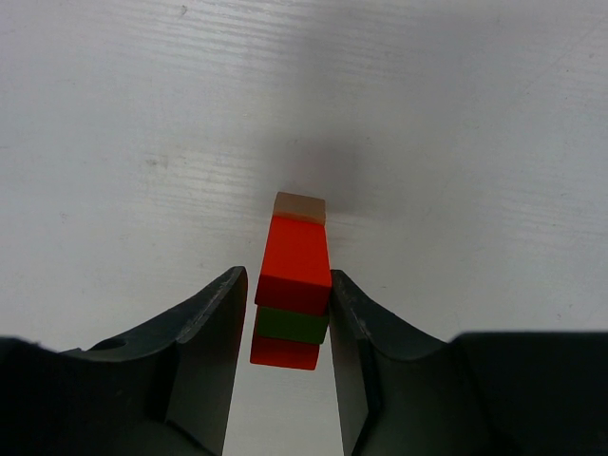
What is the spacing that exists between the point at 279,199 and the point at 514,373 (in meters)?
0.154

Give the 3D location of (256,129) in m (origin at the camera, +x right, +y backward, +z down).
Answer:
(-0.021, -0.173, -0.049)

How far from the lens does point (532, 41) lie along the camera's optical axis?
0.154 m

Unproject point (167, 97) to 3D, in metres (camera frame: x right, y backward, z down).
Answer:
(-0.060, -0.167, -0.062)

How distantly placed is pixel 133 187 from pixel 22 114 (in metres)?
0.058

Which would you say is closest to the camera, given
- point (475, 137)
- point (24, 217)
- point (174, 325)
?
point (174, 325)

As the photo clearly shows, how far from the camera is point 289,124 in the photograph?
17.2cm

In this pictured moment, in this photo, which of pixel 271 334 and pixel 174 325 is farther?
pixel 271 334

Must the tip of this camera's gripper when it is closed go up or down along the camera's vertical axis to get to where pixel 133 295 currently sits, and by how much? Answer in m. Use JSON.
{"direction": "down", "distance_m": 0.019}

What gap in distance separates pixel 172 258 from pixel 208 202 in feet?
0.134

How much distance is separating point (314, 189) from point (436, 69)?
7.6 centimetres

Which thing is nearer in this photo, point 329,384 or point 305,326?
point 305,326

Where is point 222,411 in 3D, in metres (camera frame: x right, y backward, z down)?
(-0.023, -0.111, 0.054)

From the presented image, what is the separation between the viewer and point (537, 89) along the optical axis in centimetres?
16.2

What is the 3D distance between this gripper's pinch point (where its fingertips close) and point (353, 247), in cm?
6.1

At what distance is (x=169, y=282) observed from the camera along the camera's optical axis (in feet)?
0.694

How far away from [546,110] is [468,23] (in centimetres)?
5.4

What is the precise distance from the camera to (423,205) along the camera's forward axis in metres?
0.187

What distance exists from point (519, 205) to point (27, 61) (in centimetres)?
24.0

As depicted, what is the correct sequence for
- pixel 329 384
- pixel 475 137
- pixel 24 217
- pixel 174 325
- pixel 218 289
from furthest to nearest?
1. pixel 329 384
2. pixel 24 217
3. pixel 475 137
4. pixel 218 289
5. pixel 174 325

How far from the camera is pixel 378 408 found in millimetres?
61

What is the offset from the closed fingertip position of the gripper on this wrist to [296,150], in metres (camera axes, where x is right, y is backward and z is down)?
(0.004, -0.027, -0.057)

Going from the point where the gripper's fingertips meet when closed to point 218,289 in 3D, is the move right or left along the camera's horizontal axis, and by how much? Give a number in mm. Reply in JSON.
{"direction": "left", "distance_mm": 20}

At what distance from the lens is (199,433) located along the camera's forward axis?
0.086 m

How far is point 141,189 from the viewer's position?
187mm

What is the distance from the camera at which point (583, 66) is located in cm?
15.8

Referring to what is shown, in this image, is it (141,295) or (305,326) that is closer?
(305,326)
